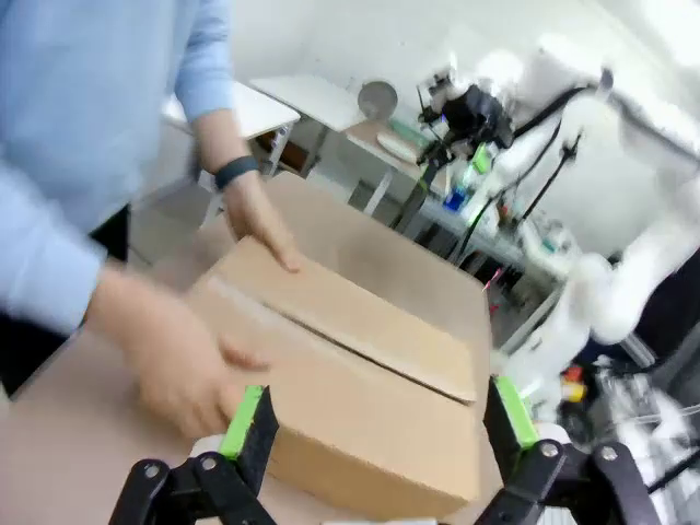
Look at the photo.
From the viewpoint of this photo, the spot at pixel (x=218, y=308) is 15.2 inches away.
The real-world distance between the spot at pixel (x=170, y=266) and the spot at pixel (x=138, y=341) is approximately 10.6 inches.
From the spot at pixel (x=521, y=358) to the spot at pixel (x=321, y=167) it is 70.7 inches.
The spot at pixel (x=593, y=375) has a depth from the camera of 40.0 inches.
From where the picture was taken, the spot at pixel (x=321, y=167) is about 92.4 inches away.
